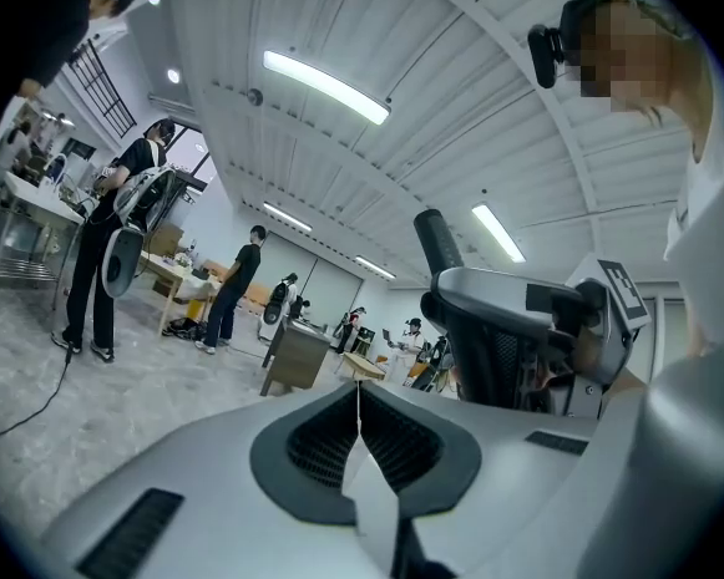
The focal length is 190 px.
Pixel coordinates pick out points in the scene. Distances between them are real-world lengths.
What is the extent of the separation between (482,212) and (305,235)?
4279 millimetres

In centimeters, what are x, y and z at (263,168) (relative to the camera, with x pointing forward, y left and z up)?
(287.5, 180.9, 224.7)

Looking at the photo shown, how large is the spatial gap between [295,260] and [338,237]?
1.42 metres

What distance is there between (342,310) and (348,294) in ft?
1.58

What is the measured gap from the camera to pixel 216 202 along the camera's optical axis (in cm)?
406.7

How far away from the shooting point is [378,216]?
3218 millimetres

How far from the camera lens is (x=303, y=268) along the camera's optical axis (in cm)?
500.2

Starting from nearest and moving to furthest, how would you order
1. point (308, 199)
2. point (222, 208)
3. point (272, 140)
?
point (272, 140) < point (308, 199) < point (222, 208)

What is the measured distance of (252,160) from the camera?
2.71 metres

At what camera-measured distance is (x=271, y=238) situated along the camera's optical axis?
4781 mm

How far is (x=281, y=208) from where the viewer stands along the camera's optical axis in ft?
12.61

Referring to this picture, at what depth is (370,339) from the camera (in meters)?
5.14

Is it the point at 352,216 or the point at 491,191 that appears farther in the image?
the point at 352,216

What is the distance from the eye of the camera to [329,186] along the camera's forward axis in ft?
9.38

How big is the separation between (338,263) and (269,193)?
242.0 centimetres

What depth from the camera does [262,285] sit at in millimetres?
4773

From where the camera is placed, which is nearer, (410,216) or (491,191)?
(491,191)

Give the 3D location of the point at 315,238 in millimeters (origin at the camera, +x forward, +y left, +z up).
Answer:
(4820, 1225, 1366)

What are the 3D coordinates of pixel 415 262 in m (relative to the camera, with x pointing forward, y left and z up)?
(4.429, -1.296, 0.662)

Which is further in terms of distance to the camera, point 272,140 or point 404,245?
point 404,245

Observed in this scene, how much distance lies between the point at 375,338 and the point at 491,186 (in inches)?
176.05

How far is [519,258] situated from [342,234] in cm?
332.0

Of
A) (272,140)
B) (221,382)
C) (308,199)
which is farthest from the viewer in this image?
(308,199)
